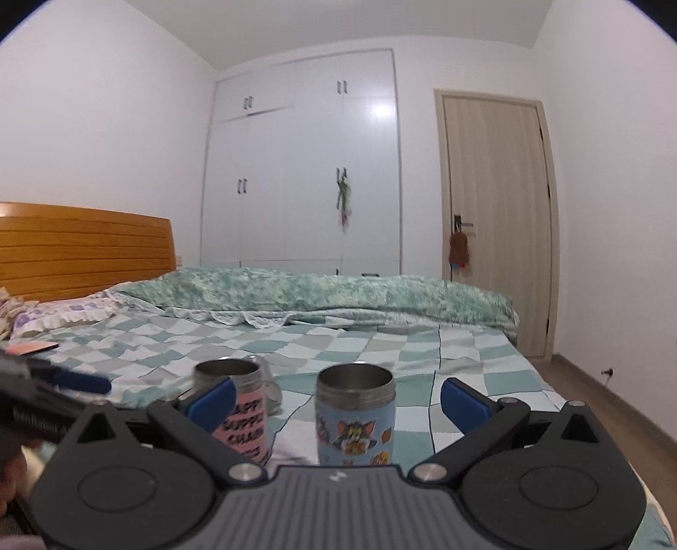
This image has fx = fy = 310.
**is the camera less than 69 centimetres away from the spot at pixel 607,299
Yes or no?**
No.

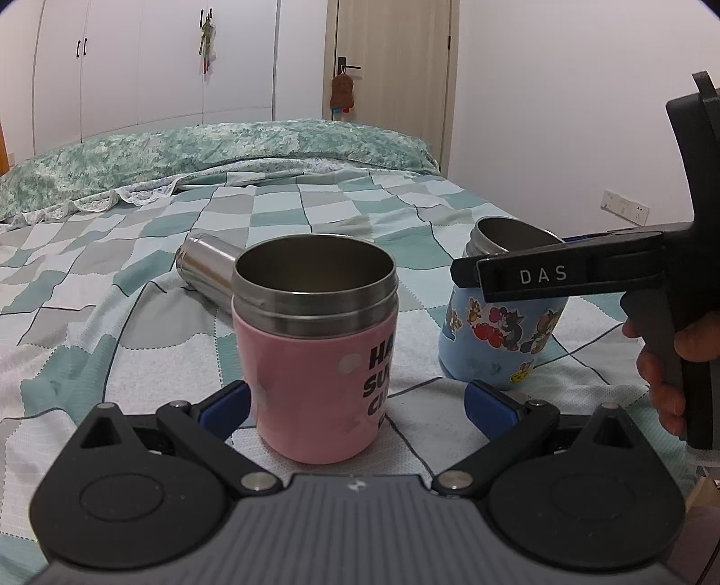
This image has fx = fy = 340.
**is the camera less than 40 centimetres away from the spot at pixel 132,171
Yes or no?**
No.

